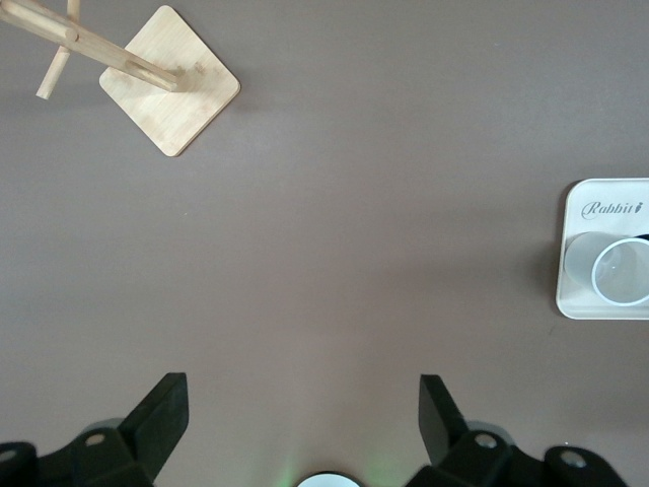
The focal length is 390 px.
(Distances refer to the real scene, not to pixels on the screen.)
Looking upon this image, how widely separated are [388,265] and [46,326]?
2.009 ft

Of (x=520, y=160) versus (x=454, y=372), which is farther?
(x=454, y=372)

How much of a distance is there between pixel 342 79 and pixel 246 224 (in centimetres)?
26.7

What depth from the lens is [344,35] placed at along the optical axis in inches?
22.52

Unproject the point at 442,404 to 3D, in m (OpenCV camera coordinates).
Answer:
(0.036, 0.050, 0.124)

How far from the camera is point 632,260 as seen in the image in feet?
1.972

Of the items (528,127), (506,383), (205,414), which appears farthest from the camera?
(205,414)

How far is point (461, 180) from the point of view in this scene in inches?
23.65

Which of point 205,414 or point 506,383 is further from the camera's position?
point 205,414

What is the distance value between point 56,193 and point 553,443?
944 mm

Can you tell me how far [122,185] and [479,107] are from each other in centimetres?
57.2

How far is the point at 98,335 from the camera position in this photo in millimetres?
689

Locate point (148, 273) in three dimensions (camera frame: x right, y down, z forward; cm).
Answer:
(-30.3, 4.3, 66.1)

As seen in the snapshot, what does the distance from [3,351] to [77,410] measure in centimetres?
16.9

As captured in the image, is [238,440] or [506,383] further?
[238,440]

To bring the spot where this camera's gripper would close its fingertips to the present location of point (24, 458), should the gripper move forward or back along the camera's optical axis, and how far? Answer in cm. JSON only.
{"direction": "back", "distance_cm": 6.4}

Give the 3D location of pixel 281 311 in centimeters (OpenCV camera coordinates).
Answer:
(-7.8, 10.7, 65.9)

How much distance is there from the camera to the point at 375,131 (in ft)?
1.953

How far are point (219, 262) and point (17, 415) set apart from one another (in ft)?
1.648

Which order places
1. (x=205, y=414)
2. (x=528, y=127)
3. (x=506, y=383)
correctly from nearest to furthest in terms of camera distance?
(x=528, y=127)
(x=506, y=383)
(x=205, y=414)

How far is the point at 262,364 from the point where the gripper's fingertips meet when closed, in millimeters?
544

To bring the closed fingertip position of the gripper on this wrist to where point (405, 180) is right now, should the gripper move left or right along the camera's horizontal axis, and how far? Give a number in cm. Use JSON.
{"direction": "right", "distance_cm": 13.0}

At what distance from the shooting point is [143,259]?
25.87 inches

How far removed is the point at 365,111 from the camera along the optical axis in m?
0.590

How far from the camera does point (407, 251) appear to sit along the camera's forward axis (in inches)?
24.66

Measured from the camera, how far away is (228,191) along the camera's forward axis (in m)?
0.627

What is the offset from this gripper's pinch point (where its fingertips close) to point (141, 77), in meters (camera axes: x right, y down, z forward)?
(-0.223, -0.275, 0.324)
